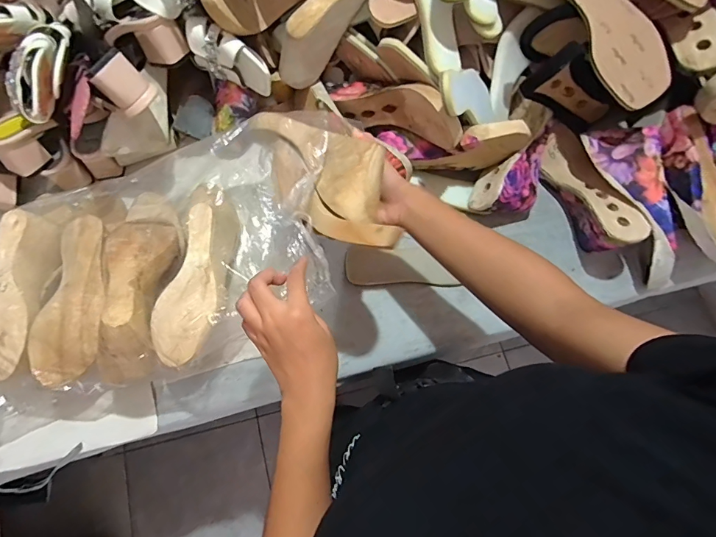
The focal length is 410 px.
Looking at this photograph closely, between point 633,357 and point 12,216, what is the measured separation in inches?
26.74

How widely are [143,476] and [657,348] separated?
1391 mm

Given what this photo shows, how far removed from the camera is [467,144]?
59.1cm

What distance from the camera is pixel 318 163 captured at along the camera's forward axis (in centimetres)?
44.7

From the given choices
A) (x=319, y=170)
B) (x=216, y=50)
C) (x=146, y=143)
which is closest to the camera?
(x=319, y=170)

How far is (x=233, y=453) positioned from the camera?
137.1cm

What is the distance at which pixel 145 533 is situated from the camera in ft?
3.850

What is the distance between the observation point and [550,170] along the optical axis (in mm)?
660

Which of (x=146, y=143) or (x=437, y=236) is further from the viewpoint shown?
(x=146, y=143)

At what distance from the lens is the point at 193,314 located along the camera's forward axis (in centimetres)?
48.7

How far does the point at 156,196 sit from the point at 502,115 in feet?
1.826

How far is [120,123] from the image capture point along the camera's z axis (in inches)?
22.29

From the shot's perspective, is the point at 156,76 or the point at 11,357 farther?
the point at 156,76

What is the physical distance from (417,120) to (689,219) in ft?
1.270

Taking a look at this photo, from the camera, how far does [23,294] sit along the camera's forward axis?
0.486 m

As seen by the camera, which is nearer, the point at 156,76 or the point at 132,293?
the point at 132,293

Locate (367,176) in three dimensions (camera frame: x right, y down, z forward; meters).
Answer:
(0.009, -0.095, 0.426)

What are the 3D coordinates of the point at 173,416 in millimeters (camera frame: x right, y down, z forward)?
(-251, 201, 551)

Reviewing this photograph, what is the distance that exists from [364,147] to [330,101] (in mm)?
221

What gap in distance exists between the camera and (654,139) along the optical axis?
0.577 m

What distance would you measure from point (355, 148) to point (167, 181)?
1.081 ft

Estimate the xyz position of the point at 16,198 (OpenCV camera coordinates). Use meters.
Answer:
(-0.519, -0.106, 0.611)

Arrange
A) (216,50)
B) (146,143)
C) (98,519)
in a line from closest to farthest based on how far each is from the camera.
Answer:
(216,50)
(146,143)
(98,519)
